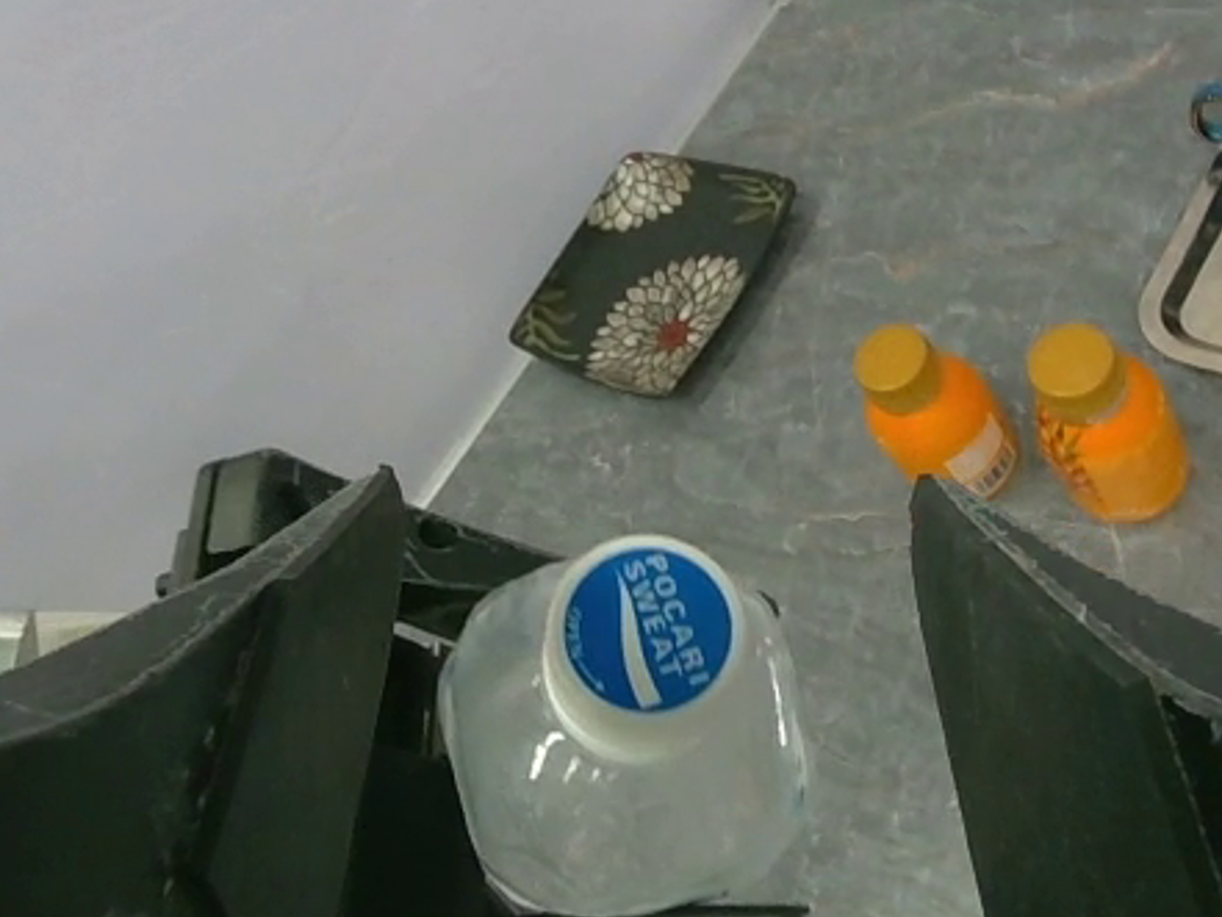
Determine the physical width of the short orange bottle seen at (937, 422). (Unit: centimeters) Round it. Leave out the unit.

6

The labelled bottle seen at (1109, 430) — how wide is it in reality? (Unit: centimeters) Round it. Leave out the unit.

6

